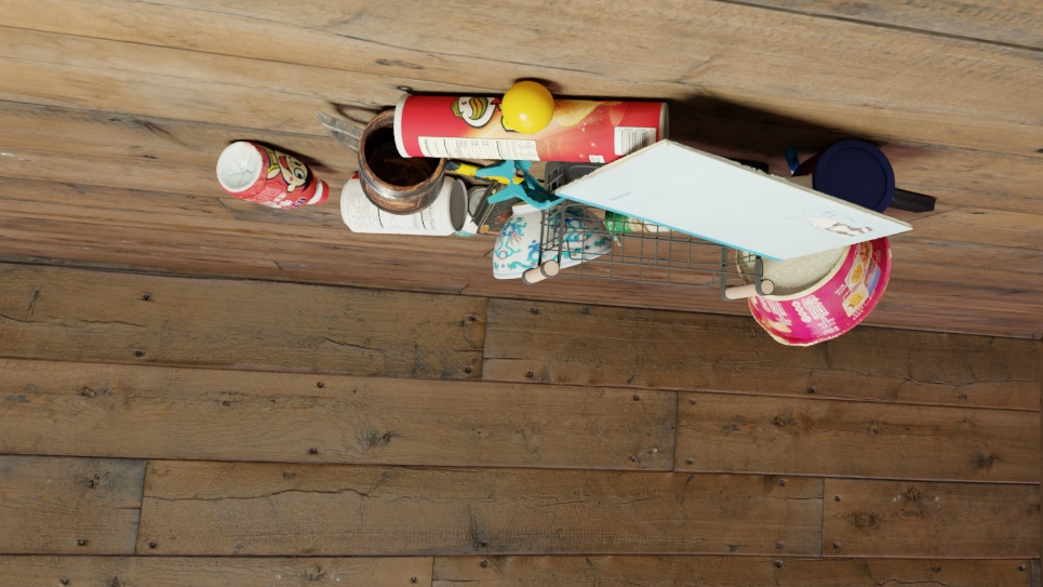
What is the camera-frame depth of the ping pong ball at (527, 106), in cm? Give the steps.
Edge pixels: (499, 106), (554, 106)
Physical span parallel to the image plane ≈ 4.2 cm
Span in pixels = 554 − 499 = 55 px
Focal length ≈ 990 px
Depth = focal length × physical span ÷ span in pixels = 990 × 4.2 ÷ 55 = 75.6 cm
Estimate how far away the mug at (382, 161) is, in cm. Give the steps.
Edge pixels: (321, 113), (420, 211)
Physical span parallel to the image plane ≈ 12.5 cm
Span in pixels = √((420 − 321)² + (211 − 113)²) = 139 px
Depth = focal length × physical span ÷ span in pixels = 990 × 12.5 ÷ 139 = 89.0 cm
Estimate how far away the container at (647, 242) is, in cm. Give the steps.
Edge pixels: (527, 267), (779, 288)
Physical span parallel to the image plane ≈ 26.4 cm
Span in pixels = √((779 − 527)² + (288 − 267)²) = 253 px
Depth = focal length × physical span ÷ span in pixels = 990 × 26.4 ÷ 253 = 103.3 cm
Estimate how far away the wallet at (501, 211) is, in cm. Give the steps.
Edge pixels: (476, 233), (529, 204)
Physical span parallel to the image plane ≈ 7.2 cm
Span in pixels = √((529 − 476)² + (233 − 204)²) = 60 px
Depth = focal length × physical span ÷ span in pixels = 990 × 7.2 ÷ 60 = 118.8 cm
